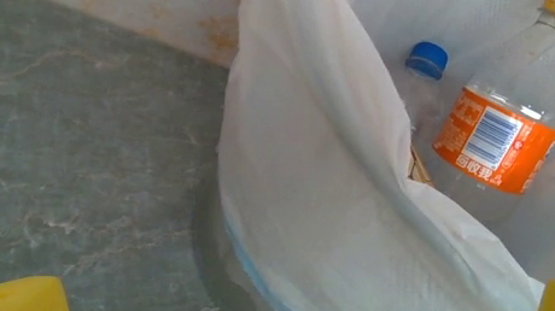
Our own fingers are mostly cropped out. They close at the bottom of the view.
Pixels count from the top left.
Q: Hey, is the orange-label bottle at pixel (x=495, y=142) within 20 in of your fingertips right now?
A: Yep
